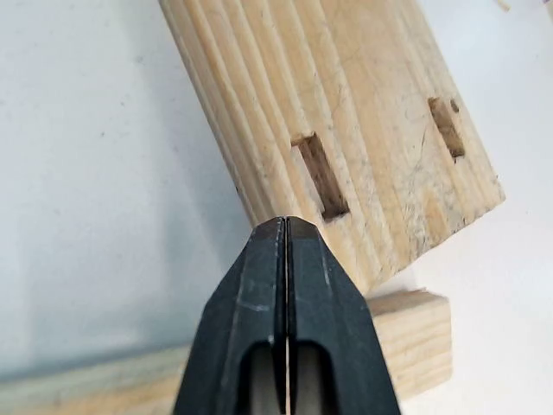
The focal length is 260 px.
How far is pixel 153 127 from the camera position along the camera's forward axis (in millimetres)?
121

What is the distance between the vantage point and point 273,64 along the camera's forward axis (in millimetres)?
116

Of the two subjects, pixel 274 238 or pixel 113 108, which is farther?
pixel 113 108

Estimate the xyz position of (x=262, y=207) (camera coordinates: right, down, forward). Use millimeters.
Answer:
(-8, -4, 116)

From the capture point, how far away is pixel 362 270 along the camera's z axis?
11.4 cm

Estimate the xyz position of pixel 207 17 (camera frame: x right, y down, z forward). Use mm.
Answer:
(-31, -84, 111)

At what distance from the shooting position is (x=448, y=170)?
141mm

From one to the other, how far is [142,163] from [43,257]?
51 mm

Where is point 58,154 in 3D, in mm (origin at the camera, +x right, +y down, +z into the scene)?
(-90, -25, 106)

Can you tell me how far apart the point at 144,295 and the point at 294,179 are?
7.7 cm

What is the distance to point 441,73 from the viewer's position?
154 mm

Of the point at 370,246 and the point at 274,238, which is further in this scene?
the point at 370,246

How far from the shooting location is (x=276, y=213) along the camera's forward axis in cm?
11.2

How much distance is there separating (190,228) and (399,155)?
10.7 cm

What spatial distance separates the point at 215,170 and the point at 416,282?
0.396ft

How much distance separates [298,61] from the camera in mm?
120

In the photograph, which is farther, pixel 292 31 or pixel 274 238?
pixel 292 31

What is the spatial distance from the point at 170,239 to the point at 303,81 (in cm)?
9.2

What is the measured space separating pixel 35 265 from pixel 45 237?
0.035ft

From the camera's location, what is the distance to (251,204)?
0.12 m

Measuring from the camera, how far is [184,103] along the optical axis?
0.13m
